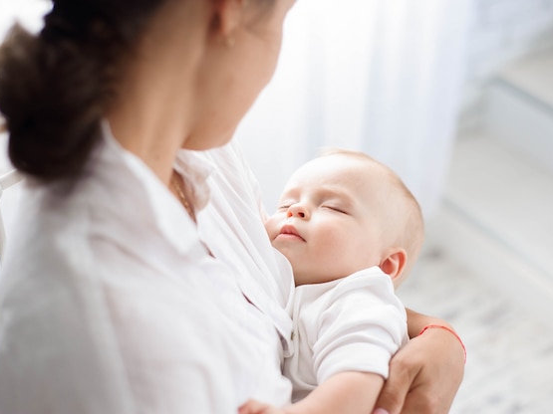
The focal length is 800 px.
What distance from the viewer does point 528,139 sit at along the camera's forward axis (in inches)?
102

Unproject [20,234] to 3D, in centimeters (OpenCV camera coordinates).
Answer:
(-25, 3, 78)

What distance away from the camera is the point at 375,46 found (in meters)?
2.06

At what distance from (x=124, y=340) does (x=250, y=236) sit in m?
0.42

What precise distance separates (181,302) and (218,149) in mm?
404

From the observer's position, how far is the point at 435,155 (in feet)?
7.78

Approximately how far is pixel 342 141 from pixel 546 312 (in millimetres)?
794

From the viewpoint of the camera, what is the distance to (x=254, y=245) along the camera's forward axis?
111 centimetres

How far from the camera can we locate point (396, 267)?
130 centimetres

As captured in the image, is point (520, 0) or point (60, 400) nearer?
point (60, 400)

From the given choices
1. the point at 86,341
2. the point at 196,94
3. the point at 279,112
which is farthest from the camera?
the point at 279,112

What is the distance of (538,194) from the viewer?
8.13 feet

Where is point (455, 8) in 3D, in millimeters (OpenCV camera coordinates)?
(479, -531, 2126)

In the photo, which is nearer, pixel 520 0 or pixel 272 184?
pixel 272 184

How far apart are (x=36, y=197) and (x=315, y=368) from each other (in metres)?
0.47

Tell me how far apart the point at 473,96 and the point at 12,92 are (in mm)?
2118

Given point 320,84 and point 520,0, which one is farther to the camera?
point 520,0

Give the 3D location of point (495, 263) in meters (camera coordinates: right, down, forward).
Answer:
(0.65, 0.17, 2.37)

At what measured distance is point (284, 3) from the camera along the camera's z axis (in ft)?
2.79

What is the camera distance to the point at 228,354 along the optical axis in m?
0.82

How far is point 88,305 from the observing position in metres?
0.71

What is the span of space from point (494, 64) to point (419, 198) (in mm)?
560

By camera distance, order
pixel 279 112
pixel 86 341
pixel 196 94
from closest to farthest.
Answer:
pixel 86 341, pixel 196 94, pixel 279 112
